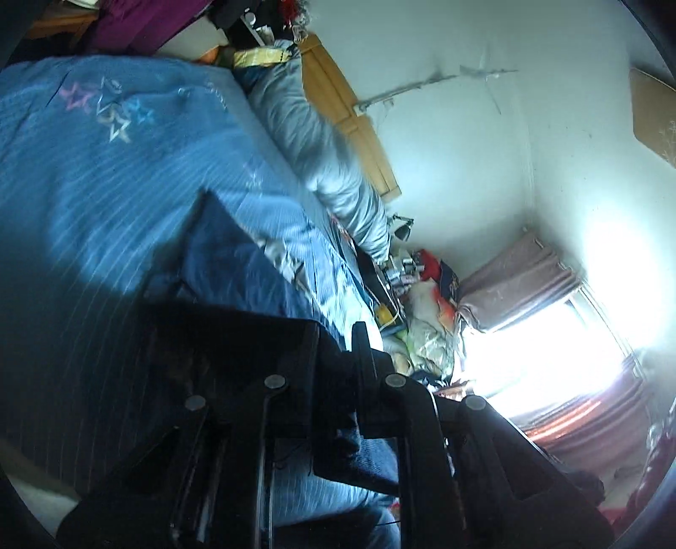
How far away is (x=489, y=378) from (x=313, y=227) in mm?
1936

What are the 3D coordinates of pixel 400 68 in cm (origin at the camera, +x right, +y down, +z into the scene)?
(45.6, -137.3, 132.4)

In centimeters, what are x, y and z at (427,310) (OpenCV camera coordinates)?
(72.1, 29.9, 187.4)

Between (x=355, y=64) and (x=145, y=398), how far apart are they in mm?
1889

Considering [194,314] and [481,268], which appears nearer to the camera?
[194,314]

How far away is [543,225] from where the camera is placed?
193.5 cm

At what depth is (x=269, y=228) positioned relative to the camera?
629mm

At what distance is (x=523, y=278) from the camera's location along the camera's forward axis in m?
1.904

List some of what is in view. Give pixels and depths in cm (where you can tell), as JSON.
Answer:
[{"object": "wooden headboard", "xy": [359, 126], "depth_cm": 157.5}, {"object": "bed cover", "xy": [105, 177]}, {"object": "grey duvet roll", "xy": [329, 152], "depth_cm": 115.9}, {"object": "bright window", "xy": [549, 338]}]

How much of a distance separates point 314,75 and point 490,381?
266.3 cm

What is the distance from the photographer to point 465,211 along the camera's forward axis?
2077mm

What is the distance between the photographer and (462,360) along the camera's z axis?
1.721 m

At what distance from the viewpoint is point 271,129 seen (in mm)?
1030

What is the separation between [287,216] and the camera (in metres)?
0.808

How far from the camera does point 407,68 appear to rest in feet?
4.329

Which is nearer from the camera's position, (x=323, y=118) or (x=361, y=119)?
(x=323, y=118)

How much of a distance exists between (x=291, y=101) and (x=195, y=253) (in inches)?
41.10

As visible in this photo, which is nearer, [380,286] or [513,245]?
[380,286]
